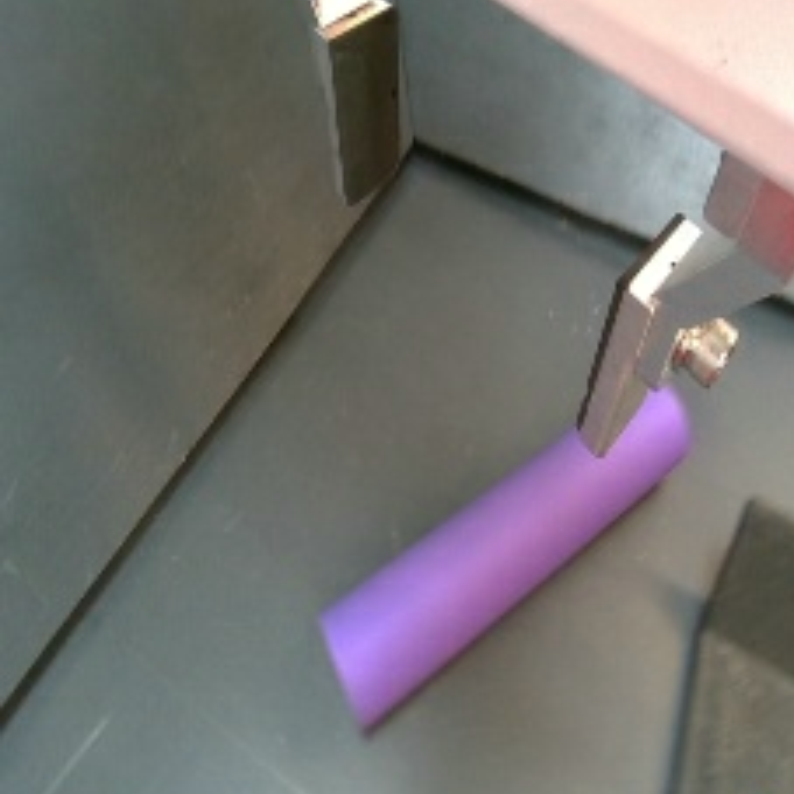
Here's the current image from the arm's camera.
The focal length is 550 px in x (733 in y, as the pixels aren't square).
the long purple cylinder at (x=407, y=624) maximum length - 14.9 cm
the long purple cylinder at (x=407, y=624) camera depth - 17.6 cm
